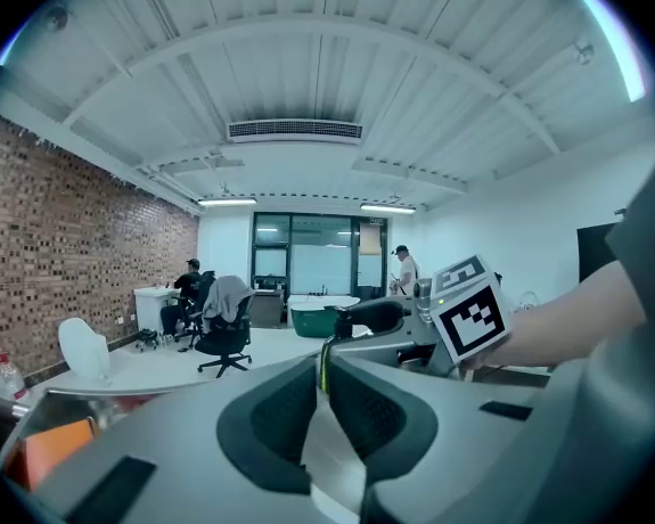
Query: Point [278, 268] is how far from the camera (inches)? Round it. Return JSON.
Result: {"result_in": 206}
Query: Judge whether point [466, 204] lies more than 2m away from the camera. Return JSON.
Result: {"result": true}
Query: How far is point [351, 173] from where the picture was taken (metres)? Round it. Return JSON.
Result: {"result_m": 3.59}
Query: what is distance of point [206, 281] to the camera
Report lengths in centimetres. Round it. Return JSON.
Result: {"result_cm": 278}
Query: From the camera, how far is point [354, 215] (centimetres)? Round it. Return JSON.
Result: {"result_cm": 537}
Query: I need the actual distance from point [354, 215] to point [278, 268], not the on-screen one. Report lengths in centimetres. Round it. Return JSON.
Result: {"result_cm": 292}
